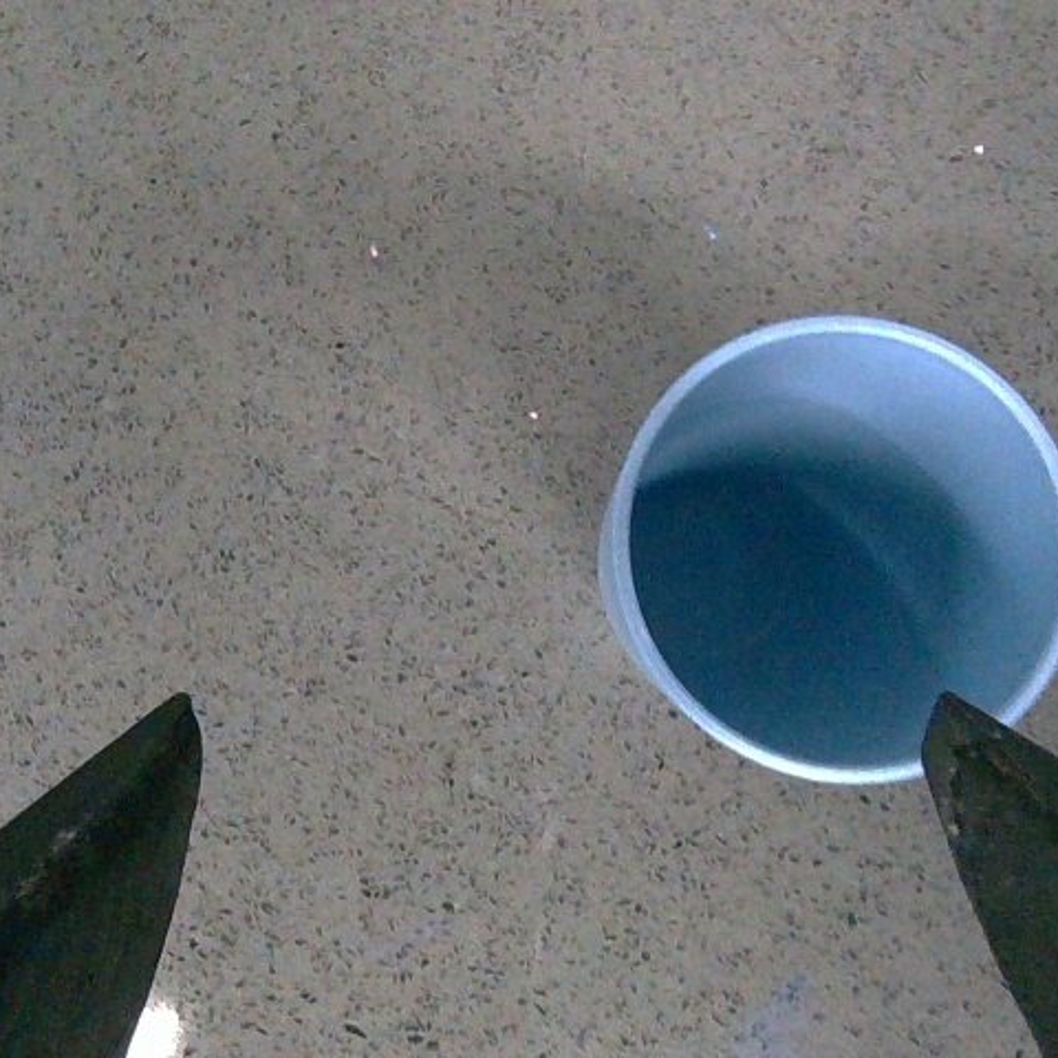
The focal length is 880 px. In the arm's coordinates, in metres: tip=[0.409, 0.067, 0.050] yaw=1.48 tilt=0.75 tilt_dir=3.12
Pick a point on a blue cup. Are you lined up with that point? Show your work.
Blue cup: at (840, 541)
Going straight down, the gripper lands at: (528, 735)
Gap right in the image: about 0.085 m
Gap up in the image: about 0.053 m
Image right, in the arm's axes = (cos(yaw), sin(yaw)) = (cos(1.48), sin(1.48)) = (0.091, 0.996)
Image up, in the arm's axes = (-sin(yaw), cos(yaw)) = (-0.996, 0.091)
Move = gap right * image right + gap up * image up = 0.085 * (0.091, 0.996) + 0.053 * (-0.996, 0.091) = (-0.045, 0.089) m
New position = tip + move = (0.409, 0.067) + (-0.045, 0.089) = (0.364, 0.156) m
Length of the move = sqrt((-0.045)^2 + 0.089^2) = 0.100 m
Lined up (within 0.02 m)? 0.100 >= 0.02, so no
